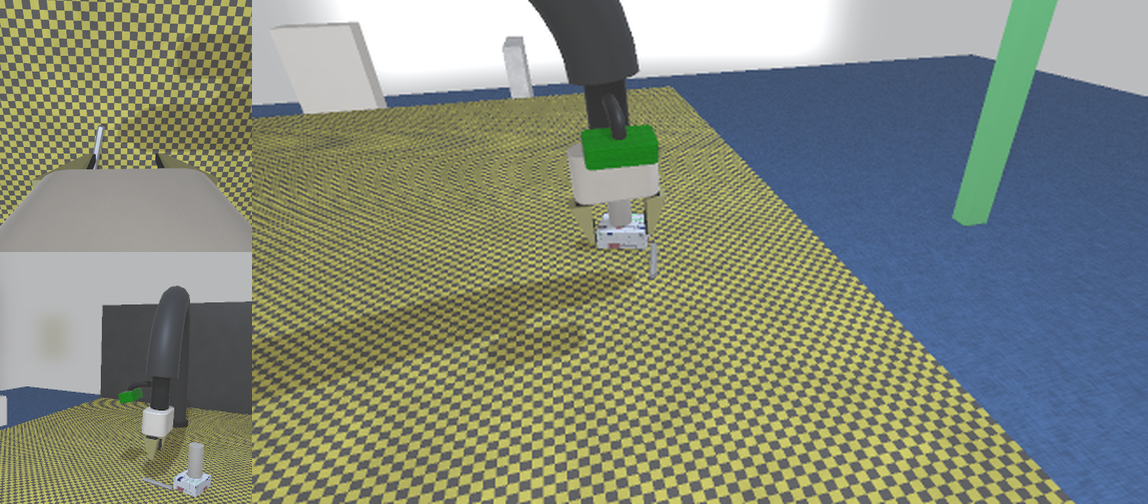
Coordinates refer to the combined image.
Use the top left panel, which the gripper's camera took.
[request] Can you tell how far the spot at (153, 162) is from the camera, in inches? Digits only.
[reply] 7.6
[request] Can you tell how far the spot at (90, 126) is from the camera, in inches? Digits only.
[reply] 7.0
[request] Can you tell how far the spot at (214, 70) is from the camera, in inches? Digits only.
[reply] 6.4
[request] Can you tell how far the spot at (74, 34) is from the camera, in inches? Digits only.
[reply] 5.9
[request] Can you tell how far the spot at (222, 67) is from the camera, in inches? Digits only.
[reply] 6.3
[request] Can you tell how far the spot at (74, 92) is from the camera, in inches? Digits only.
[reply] 6.6
